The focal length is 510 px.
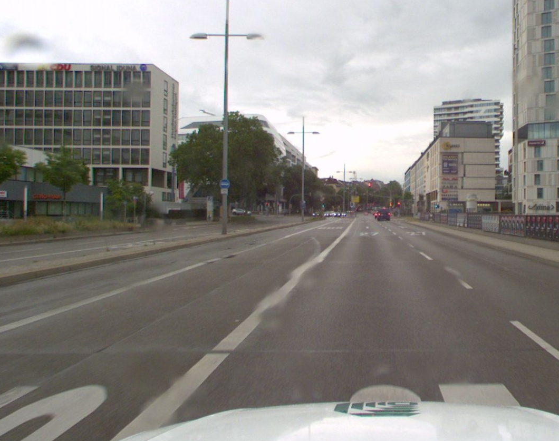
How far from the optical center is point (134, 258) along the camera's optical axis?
18793mm

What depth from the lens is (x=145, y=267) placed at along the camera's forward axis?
15766mm

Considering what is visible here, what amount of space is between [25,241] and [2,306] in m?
25.3

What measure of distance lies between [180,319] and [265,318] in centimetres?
129

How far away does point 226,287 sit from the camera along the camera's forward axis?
11003 millimetres

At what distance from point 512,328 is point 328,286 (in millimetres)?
4822

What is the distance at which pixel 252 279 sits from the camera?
12167mm

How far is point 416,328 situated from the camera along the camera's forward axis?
6418 millimetres

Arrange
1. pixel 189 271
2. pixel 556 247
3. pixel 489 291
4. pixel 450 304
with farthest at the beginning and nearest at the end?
pixel 556 247, pixel 189 271, pixel 489 291, pixel 450 304

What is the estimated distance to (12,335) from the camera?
23.9ft

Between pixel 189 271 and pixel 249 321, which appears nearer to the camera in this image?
pixel 249 321

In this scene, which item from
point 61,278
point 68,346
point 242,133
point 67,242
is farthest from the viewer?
point 242,133

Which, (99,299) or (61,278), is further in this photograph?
(61,278)

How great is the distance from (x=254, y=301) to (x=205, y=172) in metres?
74.4

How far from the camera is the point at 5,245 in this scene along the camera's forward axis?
1193 inches

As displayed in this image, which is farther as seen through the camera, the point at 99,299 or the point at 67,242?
the point at 67,242

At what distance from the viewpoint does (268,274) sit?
13062 millimetres

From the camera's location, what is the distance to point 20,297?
10756 mm

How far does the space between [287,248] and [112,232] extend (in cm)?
2407

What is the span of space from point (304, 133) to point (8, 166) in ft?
143

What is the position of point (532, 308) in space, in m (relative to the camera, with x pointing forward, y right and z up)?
(7.42, 3.97, -1.36)

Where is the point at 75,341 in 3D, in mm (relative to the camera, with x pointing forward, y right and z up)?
(6834, -2378, -1447)

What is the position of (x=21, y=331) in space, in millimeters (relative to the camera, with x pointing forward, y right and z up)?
(7522, -3283, -1429)
